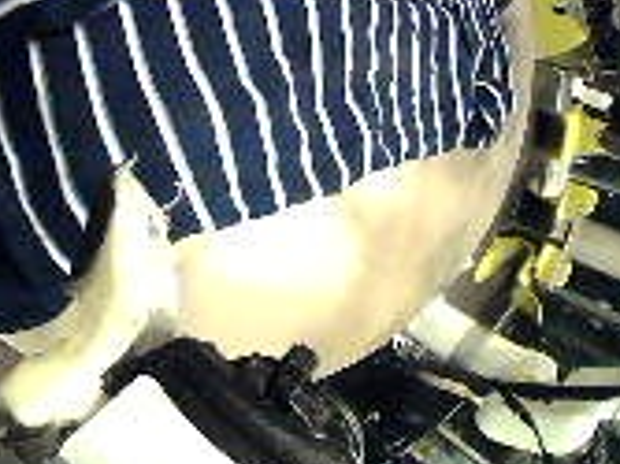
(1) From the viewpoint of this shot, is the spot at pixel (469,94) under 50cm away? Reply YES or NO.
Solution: YES
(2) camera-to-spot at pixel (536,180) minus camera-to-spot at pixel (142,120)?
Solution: 266.4cm
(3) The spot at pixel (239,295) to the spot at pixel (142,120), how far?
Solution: 16.9cm
